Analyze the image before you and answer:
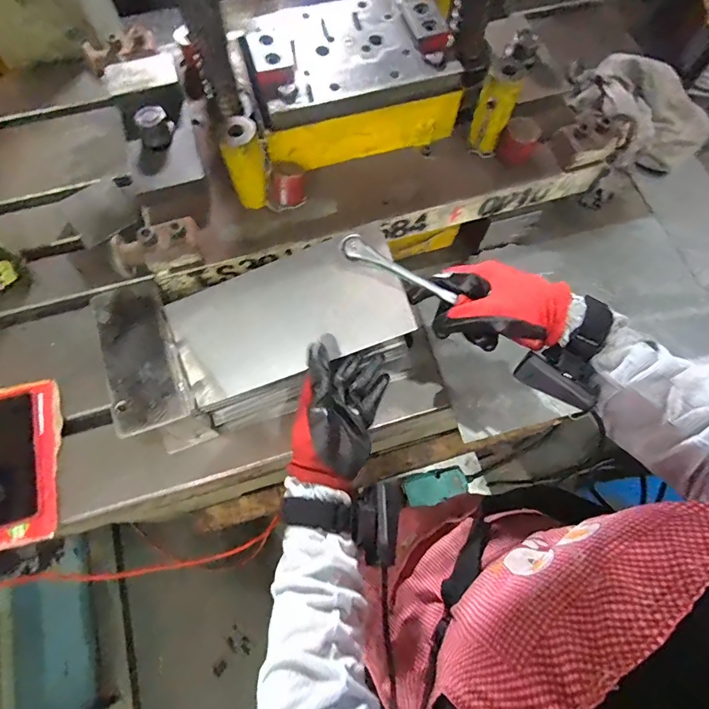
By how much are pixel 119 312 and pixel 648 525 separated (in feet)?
1.62

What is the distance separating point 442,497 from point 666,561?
3.451ft

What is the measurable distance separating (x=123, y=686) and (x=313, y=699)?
1290 millimetres

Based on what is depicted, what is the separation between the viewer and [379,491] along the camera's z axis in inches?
14.99

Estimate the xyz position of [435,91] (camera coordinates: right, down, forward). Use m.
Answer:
(0.092, -0.300, 0.477)

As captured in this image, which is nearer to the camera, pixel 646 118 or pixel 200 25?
pixel 200 25

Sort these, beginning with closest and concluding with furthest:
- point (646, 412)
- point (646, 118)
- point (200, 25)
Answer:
point (646, 412) → point (200, 25) → point (646, 118)

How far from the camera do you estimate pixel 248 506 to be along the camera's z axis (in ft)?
4.05

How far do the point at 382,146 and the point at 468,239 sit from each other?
192 millimetres

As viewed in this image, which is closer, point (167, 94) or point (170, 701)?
point (167, 94)

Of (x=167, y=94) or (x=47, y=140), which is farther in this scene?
(x=47, y=140)

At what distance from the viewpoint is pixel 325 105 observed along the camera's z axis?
18.17 inches

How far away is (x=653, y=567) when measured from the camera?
0.676 feet

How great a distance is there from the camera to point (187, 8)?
404 mm

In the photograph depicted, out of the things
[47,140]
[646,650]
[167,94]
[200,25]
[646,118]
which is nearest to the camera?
[646,650]

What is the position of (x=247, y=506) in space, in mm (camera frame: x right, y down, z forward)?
(-316, 446, 1235)

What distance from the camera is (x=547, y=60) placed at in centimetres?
56.2

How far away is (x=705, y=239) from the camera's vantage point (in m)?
0.66

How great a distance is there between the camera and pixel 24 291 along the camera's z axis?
2.000 feet

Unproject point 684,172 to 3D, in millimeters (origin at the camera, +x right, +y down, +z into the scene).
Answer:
(542, -300, 689)

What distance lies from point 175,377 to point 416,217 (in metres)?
0.33

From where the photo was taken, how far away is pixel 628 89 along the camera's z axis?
69.5 cm

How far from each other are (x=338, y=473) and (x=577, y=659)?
23.0cm
